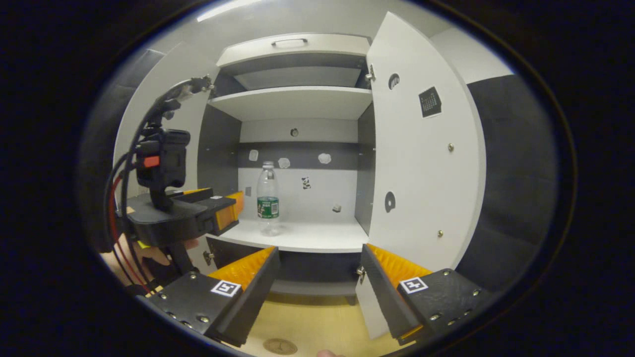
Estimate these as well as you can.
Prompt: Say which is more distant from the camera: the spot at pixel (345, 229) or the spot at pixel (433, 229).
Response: spot at pixel (345, 229)

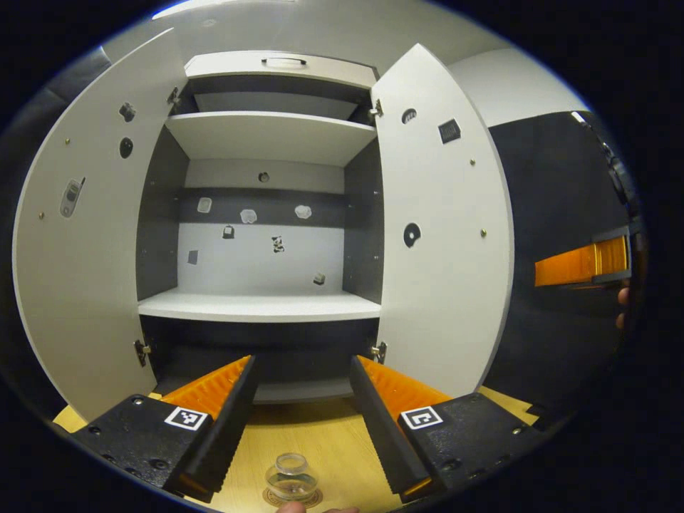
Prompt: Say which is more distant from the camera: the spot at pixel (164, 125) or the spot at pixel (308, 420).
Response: spot at pixel (308, 420)

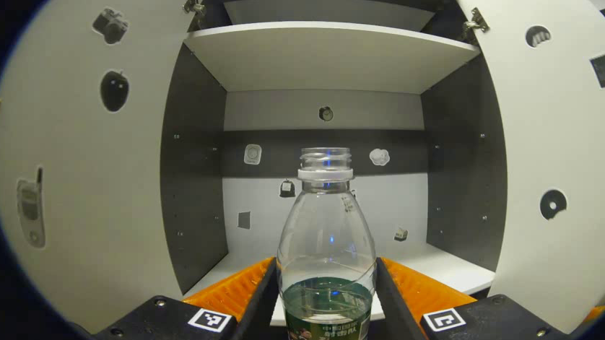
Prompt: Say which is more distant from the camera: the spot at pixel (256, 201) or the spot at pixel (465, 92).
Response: spot at pixel (256, 201)

